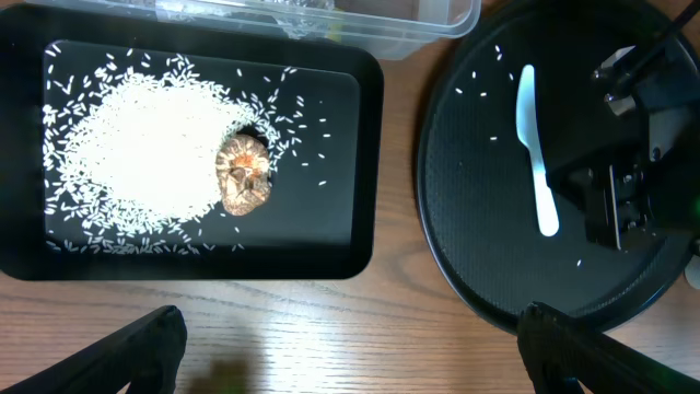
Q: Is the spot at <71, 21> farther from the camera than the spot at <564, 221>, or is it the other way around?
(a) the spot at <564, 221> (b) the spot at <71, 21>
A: a
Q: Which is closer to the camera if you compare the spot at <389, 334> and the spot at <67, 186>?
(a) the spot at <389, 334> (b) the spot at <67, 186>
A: b
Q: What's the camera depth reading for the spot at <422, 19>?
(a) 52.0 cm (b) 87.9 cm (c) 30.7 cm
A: c
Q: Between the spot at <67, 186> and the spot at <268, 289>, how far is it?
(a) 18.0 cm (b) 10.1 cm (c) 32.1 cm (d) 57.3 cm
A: a
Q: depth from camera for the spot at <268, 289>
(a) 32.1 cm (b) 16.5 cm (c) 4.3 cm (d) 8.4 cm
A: a
